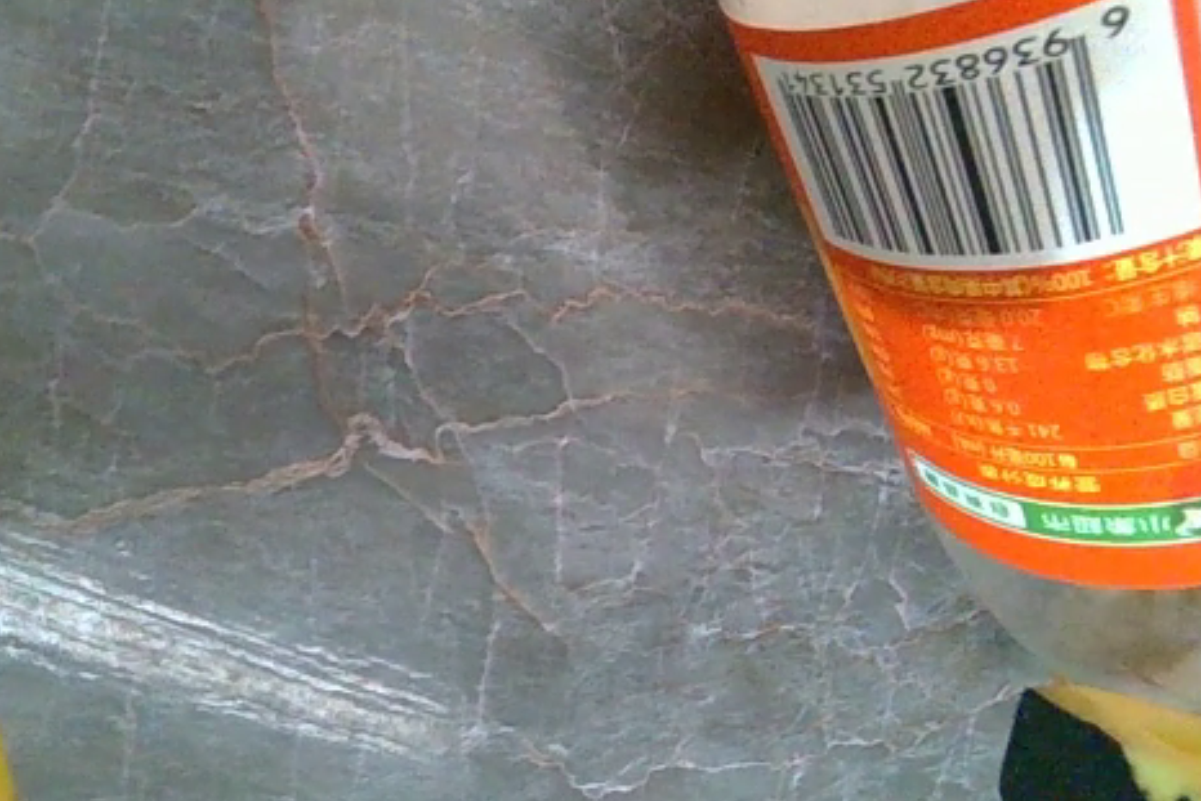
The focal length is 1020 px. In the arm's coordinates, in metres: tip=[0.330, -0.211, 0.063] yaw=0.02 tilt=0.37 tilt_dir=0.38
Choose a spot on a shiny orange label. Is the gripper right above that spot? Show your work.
Shiny orange label: at (1003, 155)
Where the gripper would land: (380, 513)
Error right in the picture ~ 0.045 m
Error up in the picture ~ 0.051 m
Picture right, in the arm's axes = (cos(yaw), sin(yaw)) = (cos(0.02), sin(0.02)) = (1.000, 0.020)
Picture up, in the arm's axes = (-sin(yaw), cos(yaw)) = (-0.020, 1.000)
Move = error right * picture right + error up * picture up = 0.045 * (1.000, 0.020) + 0.051 * (-0.020, 1.000) = (0.044, 0.052) m
Goal = tip + move = (0.330, -0.211) + (0.044, 0.052) = (0.374, -0.159) m
Distance to move = sqrt(0.044**2 + 0.052**2) = 0.068 m
Lined up (within 0.02 m)? 0.068 >= 0.02, so no
